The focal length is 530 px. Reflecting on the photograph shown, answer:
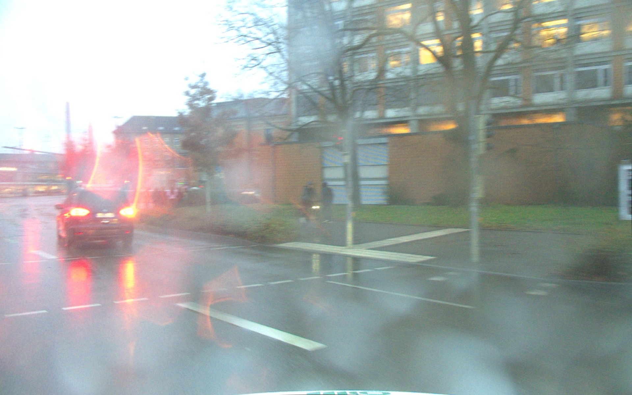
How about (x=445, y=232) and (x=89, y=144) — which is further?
(x=89, y=144)

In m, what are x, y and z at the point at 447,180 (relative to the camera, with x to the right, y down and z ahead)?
(8.48, -0.85, 35.71)

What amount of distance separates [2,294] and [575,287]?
9.09 meters

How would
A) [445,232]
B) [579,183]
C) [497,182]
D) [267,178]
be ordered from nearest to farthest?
[445,232] → [579,183] → [497,182] → [267,178]

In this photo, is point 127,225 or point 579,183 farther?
point 579,183

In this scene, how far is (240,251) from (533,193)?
21.2 meters

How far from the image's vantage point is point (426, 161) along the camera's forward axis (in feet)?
120

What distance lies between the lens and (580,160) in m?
28.1

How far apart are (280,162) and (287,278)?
3431 centimetres

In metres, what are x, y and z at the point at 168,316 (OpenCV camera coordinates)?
(-2.04, 1.55, 7.10)

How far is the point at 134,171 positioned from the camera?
101 feet

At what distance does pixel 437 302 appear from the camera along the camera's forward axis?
25.7ft

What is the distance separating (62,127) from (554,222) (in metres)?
30.4

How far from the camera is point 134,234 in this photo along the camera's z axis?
15366 mm

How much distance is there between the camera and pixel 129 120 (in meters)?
36.5

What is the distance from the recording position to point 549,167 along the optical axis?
32072 mm

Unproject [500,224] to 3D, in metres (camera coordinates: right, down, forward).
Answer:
(6.32, 1.01, 18.70)

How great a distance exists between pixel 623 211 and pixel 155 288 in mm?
15487

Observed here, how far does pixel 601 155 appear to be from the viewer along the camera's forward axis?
87.5 feet

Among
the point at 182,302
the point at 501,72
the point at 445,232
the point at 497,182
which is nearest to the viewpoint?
the point at 182,302

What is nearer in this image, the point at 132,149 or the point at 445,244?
the point at 445,244

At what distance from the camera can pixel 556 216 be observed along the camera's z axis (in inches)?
795

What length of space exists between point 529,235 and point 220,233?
35.0ft
